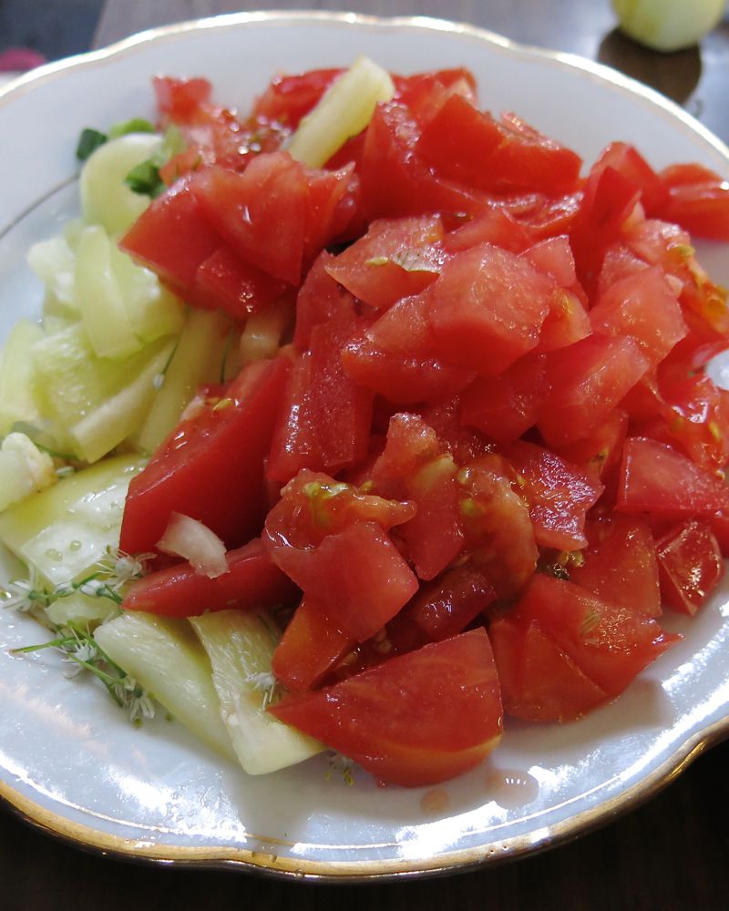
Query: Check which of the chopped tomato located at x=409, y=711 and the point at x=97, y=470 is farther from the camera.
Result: point at x=97, y=470
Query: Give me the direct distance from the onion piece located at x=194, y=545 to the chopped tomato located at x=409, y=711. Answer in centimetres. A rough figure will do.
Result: 7
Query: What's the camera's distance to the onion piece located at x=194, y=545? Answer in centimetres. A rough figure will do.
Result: 27
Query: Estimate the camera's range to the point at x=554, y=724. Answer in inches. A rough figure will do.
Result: 10
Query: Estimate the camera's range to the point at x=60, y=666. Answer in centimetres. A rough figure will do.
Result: 27
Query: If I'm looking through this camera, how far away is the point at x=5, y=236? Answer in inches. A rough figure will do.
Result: 14
